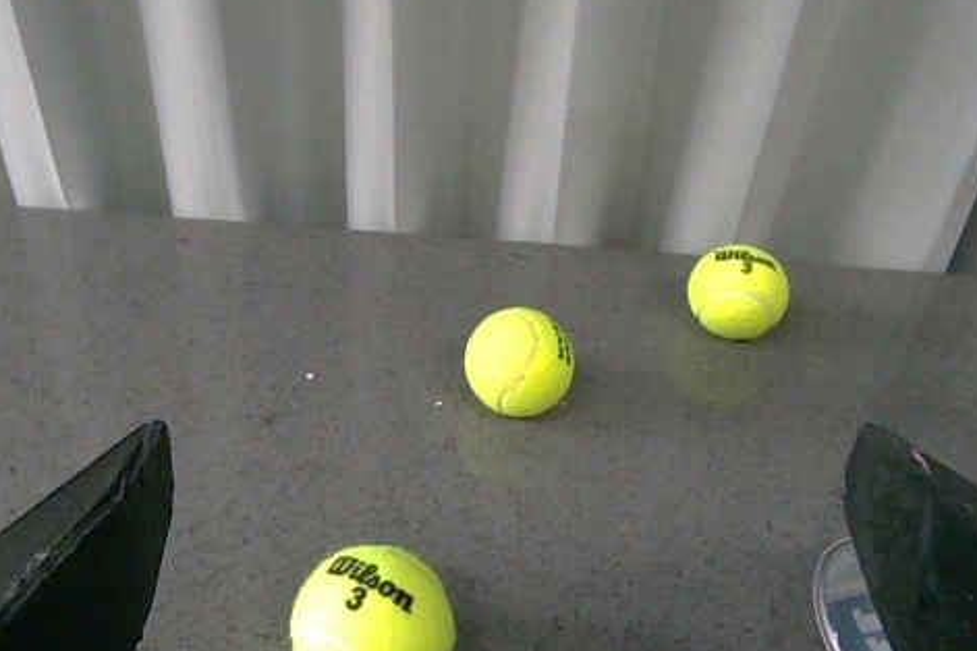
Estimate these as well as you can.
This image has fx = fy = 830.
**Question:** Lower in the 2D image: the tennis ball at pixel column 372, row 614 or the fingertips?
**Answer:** The tennis ball at pixel column 372, row 614

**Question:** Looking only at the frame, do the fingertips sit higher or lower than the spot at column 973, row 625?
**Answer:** Higher

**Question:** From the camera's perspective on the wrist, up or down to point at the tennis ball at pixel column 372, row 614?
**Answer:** Down

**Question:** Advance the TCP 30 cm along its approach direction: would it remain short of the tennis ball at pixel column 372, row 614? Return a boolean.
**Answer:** False

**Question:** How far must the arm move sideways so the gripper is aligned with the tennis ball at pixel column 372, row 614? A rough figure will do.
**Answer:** 3 cm left

